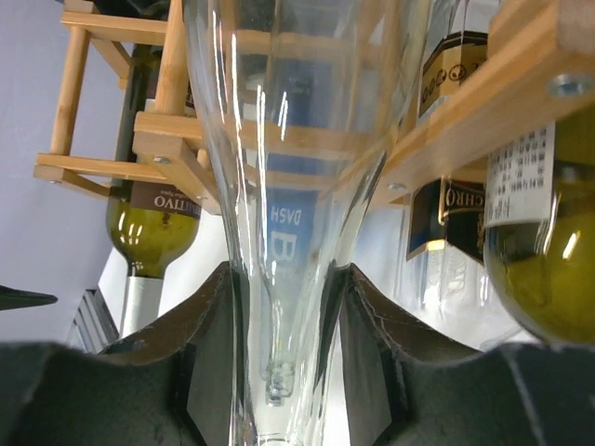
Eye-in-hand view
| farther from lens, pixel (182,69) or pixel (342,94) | pixel (182,69) |
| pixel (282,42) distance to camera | 111 millimetres |
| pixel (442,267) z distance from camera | 204 millimetres |
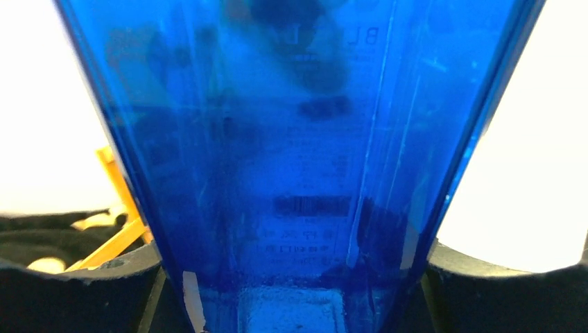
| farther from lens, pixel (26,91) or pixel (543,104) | pixel (26,91) |
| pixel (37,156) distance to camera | 490 millimetres |
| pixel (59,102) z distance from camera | 498 millimetres |
